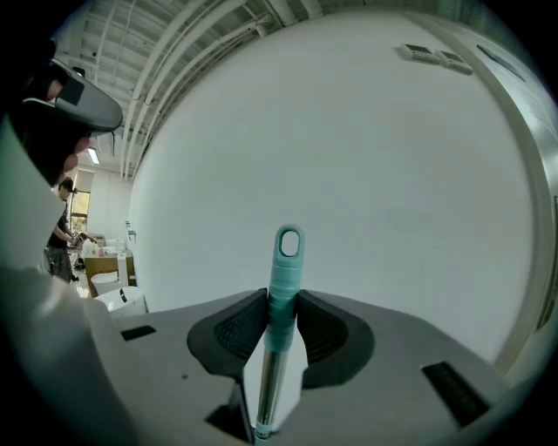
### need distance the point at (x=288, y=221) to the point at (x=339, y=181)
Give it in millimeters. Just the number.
101

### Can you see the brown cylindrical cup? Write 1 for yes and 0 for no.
0

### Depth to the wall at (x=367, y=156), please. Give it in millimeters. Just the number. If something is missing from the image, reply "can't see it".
164

